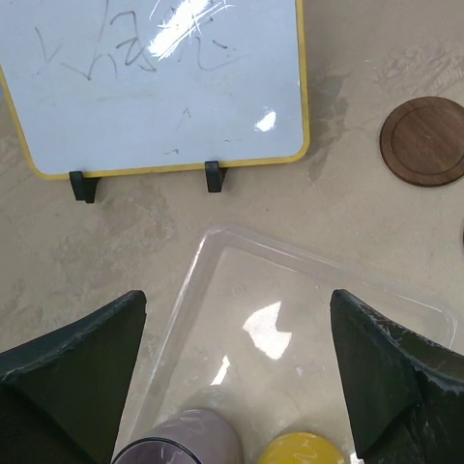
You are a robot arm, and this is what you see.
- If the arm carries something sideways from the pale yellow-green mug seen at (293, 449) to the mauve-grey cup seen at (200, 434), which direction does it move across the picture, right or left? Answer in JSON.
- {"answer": "left"}
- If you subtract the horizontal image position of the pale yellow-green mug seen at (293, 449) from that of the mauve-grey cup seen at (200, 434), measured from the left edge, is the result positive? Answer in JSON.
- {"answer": "no"}
